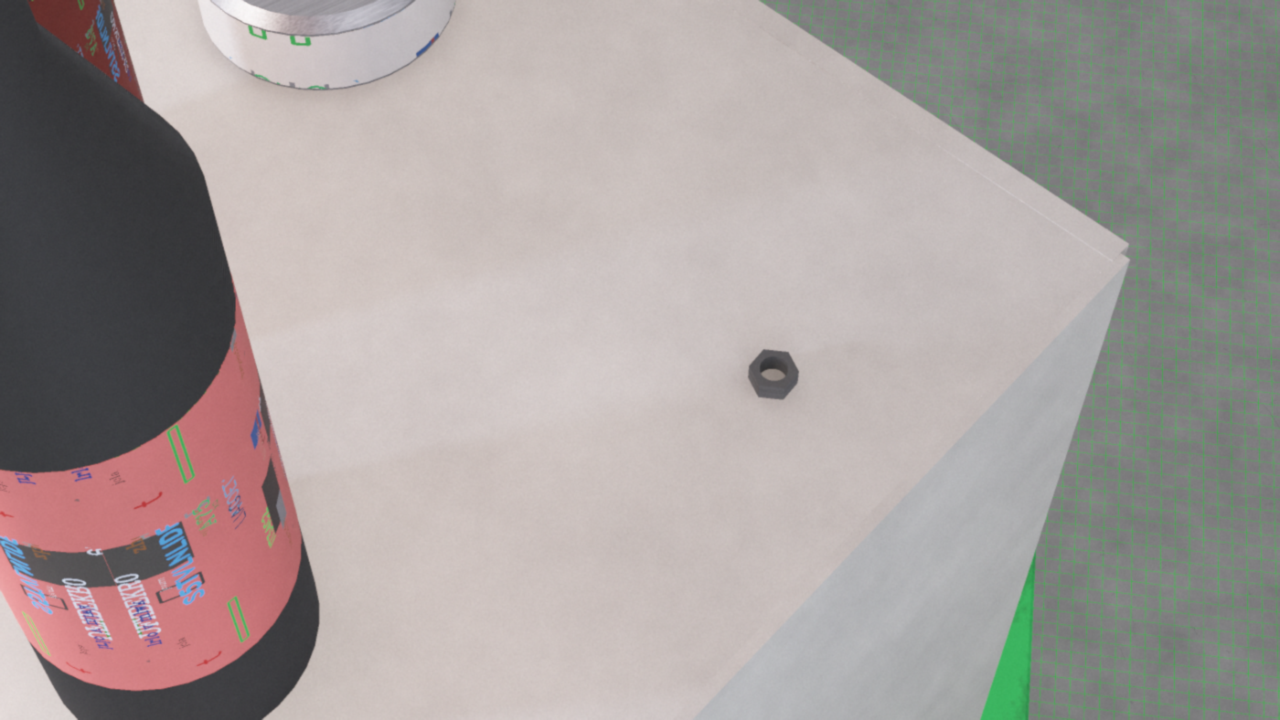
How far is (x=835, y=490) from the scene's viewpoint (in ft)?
2.062

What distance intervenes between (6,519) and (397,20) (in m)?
0.260

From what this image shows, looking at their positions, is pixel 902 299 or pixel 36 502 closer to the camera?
pixel 36 502

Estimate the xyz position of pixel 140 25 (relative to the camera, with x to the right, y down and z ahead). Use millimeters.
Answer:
(-165, -111, 724)

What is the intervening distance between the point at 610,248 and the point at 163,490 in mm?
226

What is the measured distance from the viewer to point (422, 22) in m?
0.700

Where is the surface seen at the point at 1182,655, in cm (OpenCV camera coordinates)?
(50.2, 27.4, 202.7)

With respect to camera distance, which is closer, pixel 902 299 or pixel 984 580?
pixel 902 299

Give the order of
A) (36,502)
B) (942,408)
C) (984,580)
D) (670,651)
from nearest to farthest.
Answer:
(36,502)
(670,651)
(942,408)
(984,580)

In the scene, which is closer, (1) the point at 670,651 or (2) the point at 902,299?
(1) the point at 670,651

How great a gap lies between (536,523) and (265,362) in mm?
98

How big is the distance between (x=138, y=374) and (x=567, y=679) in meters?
0.193

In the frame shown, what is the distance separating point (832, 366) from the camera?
651 mm

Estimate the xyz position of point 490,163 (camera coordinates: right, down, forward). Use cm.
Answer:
(-4.7, -6.2, 69.3)

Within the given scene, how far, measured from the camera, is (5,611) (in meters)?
0.608

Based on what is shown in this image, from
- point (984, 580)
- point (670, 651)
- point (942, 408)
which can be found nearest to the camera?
point (670, 651)

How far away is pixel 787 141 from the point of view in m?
0.698

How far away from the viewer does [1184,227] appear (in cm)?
229.3

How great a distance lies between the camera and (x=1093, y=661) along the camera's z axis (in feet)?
6.638

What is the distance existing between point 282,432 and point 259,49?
0.132 metres

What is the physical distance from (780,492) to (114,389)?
9.39 inches

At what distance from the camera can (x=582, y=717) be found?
59.0 cm

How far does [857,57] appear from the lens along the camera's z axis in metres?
2.418
